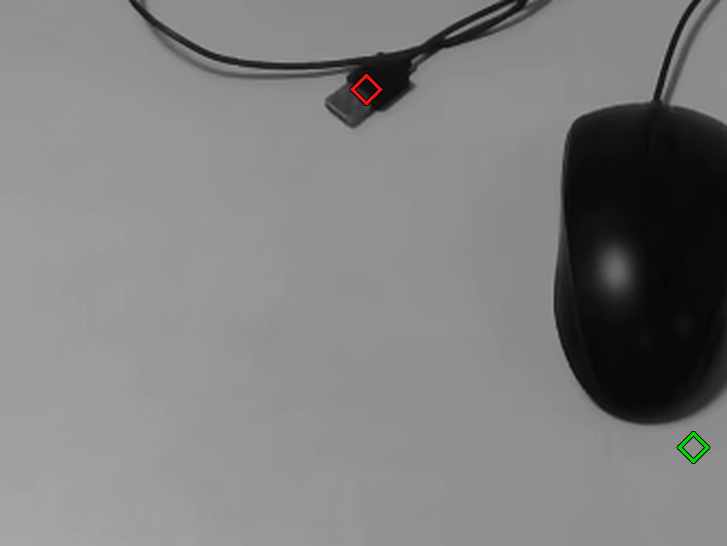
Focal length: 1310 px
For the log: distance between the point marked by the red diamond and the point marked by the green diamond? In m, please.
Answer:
Approximately 0.171 m.
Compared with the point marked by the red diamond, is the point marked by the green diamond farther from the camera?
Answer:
No.
